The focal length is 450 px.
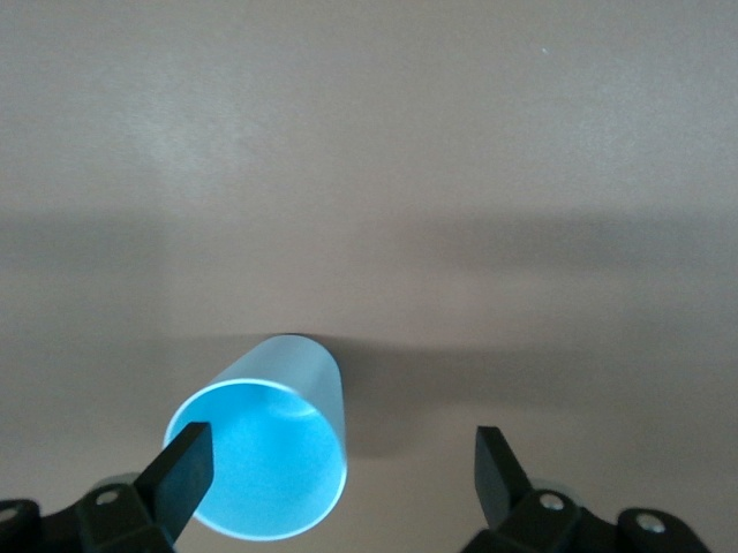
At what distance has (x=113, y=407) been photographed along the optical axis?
27.5 cm

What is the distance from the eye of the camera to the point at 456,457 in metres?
0.275

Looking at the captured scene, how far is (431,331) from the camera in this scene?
25.7 centimetres

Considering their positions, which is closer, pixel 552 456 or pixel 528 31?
pixel 528 31

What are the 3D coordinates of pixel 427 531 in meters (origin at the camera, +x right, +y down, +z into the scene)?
(0.035, 0.162, 0.288)

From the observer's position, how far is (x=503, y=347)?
25.8cm

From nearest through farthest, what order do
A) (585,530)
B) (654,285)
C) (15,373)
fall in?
(585,530)
(654,285)
(15,373)

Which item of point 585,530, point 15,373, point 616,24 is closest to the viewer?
point 585,530

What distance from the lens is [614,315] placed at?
0.251 m

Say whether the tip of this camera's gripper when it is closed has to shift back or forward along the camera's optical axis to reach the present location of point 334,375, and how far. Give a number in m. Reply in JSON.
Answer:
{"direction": "forward", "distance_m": 0.074}

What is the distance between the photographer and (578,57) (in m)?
0.222

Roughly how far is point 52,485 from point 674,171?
41.8 cm

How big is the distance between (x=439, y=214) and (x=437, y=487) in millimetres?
170

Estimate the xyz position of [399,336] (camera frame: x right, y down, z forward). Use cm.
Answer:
(1.6, 3.2, 25.8)

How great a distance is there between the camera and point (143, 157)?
0.240 metres

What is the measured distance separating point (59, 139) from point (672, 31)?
0.321 meters

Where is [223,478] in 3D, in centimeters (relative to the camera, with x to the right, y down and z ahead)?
(-7.1, 9.4, 21.2)

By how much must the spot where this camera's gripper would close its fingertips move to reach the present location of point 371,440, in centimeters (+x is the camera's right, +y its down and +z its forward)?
(1.0, 3.6, 11.0)

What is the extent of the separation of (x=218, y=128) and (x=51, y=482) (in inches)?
9.95

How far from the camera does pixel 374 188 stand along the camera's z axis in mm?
240

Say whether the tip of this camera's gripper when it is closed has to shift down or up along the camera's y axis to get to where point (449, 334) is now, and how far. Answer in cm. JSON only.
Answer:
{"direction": "up", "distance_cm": 3.2}

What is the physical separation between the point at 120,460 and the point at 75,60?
23.5cm

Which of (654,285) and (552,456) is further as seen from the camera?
(552,456)

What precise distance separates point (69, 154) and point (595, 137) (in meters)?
0.281

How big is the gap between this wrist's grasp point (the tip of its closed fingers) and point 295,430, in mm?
99

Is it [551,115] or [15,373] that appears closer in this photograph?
[551,115]

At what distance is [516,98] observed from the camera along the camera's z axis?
8.96 inches
